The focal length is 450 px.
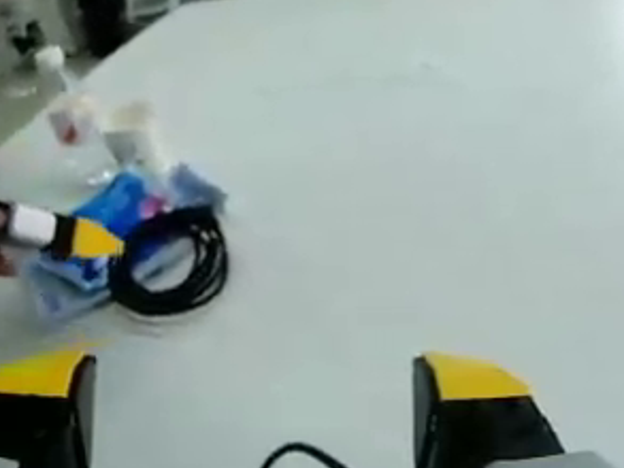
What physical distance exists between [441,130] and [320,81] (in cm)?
21.6

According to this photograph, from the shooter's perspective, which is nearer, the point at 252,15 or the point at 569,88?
the point at 569,88

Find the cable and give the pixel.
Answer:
(162,262)

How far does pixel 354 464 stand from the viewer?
9.73 inches

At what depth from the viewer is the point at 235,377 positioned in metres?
0.304

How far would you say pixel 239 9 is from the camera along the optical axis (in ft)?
3.305

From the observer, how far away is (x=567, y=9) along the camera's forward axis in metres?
0.689

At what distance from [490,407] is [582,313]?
0.256 meters

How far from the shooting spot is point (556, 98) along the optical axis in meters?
0.482

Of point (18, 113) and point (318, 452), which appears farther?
point (18, 113)

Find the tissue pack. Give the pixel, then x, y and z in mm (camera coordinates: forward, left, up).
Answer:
(118, 198), at (411, 188, 30)

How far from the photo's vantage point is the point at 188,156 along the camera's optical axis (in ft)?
1.728

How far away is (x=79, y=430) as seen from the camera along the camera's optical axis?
0.276 ft

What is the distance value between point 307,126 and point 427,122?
14.3cm

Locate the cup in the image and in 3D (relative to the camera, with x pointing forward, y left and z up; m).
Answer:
(128,139), at (0.438, 0.192, 0.096)

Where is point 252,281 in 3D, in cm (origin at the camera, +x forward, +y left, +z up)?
(36.7, 4.8, -4.0)

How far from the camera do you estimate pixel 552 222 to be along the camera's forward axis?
0.353 m

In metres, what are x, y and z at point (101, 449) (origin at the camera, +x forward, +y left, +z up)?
(0.265, 0.137, -0.159)

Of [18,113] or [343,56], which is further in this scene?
[18,113]

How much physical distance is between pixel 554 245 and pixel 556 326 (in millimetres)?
79
